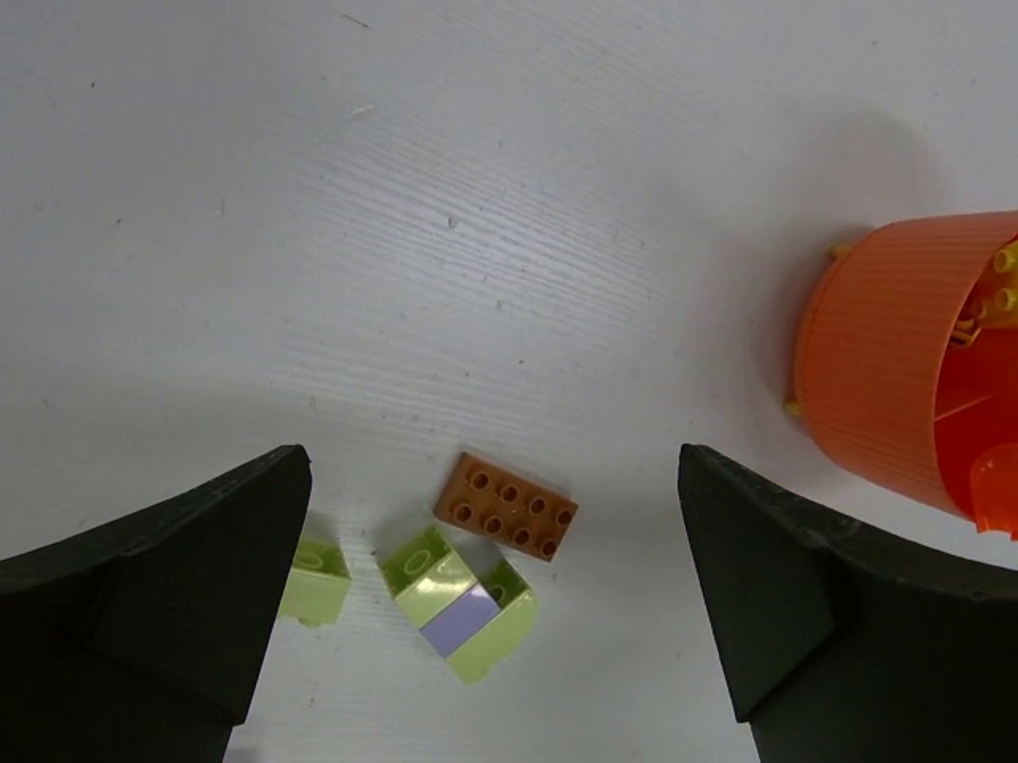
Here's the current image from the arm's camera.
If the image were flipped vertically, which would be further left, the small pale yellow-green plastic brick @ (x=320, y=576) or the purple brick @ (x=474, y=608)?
The small pale yellow-green plastic brick
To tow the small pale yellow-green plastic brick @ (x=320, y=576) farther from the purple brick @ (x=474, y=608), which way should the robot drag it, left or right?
Left
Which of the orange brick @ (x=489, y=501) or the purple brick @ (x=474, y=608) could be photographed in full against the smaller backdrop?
The purple brick
